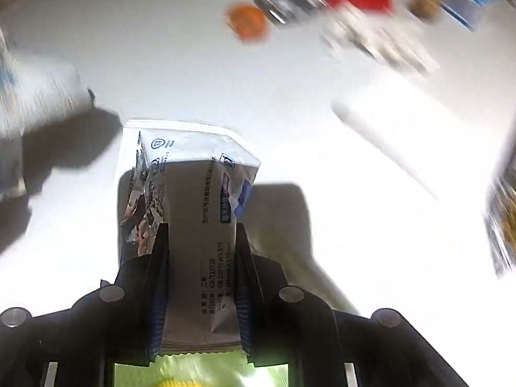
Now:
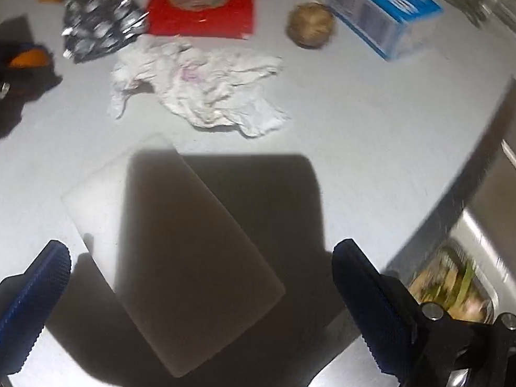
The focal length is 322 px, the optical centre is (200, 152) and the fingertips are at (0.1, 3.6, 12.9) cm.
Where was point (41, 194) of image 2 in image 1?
[306, 109]
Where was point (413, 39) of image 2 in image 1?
[486, 17]
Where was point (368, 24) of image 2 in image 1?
[458, 6]
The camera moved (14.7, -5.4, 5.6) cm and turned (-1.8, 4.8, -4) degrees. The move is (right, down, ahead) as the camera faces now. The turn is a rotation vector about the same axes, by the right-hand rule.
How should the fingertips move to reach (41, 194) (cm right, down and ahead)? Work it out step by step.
In image 1: (306, 109)
Lens distortion: too large to triangulate
Depth ≈ 16.6 cm
Right of the camera ≈ -9.1 cm
Down from the camera ≈ 2.4 cm
Offset = (right, down, depth) - fingertips = (-9.1, 2.4, 16.6) - (0.1, 3.6, 12.9) = (-9.2, -1.2, 3.7) cm
Between the fingers? no
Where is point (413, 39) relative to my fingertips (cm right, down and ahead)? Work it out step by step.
In image 1: (486, 17)
Lens distortion: too large to triangulate
Depth ≈ 19.6 cm
Right of the camera ≈ 16.3 cm
Down from the camera ≈ -8.6 cm
Offset = (right, down, depth) - fingertips = (16.3, -8.6, 19.6) - (0.1, 3.6, 12.9) = (16.2, -12.2, 6.7) cm
Between the fingers? no
